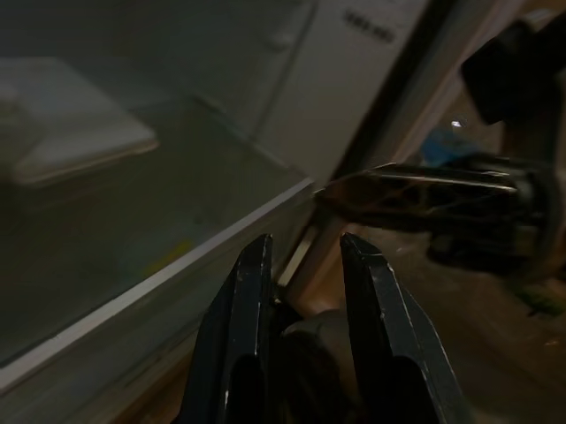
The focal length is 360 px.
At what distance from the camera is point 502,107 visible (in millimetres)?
188

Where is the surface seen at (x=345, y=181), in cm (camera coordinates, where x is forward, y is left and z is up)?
(14.3, -2.3, 1.2)

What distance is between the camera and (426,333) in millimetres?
72

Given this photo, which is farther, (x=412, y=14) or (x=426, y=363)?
(x=412, y=14)

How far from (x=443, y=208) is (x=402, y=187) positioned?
1.8 centimetres

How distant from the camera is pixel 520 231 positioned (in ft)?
0.449

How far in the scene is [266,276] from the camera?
0.087 m

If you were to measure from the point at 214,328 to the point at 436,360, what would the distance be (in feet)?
0.143

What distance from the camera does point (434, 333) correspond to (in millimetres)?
72

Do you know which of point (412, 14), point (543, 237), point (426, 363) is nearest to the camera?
point (426, 363)

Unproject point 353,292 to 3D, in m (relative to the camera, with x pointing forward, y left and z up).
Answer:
(0.093, -0.017, -0.021)

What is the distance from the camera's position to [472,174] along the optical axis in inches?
5.51

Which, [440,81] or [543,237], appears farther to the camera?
[440,81]

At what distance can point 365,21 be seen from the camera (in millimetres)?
445

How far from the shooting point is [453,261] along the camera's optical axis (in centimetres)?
15.4

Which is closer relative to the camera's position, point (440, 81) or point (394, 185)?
point (394, 185)

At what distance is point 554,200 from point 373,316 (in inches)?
4.13

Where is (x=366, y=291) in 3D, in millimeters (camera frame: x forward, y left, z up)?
(83, -18, -19)

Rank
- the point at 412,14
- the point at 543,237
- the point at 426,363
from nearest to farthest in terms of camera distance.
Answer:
the point at 426,363 → the point at 543,237 → the point at 412,14

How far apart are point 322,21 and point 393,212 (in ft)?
1.363

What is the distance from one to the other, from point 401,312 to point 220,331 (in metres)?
0.038

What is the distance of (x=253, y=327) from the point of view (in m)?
0.072

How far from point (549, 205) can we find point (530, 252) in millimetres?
19
